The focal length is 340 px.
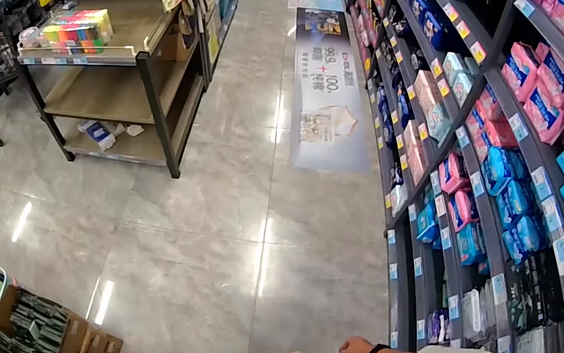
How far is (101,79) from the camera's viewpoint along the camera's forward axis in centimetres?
155.3

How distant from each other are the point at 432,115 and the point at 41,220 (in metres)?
2.185

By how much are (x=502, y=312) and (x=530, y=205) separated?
0.939 ft

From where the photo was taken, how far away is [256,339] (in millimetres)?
1426

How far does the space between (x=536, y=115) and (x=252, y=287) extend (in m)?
1.451

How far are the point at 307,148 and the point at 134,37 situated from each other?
1.212m

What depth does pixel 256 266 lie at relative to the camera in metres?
1.748

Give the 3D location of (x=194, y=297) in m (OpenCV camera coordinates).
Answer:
(-0.405, 0.603, 1.533)

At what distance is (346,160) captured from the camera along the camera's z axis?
2014 mm

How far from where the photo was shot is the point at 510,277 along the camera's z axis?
0.658 meters

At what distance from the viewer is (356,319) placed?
156.0cm

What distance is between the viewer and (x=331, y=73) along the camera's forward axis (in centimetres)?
249.0

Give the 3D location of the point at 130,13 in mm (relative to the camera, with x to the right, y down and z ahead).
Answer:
(-741, -787, 1399)

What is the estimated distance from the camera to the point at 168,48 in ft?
5.235

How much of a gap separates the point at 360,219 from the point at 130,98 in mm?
1384

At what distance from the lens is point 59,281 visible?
1.502 meters

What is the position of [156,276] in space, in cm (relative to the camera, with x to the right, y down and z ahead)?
(-60.7, 52.2, 156.9)

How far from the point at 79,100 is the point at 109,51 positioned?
20.80 inches
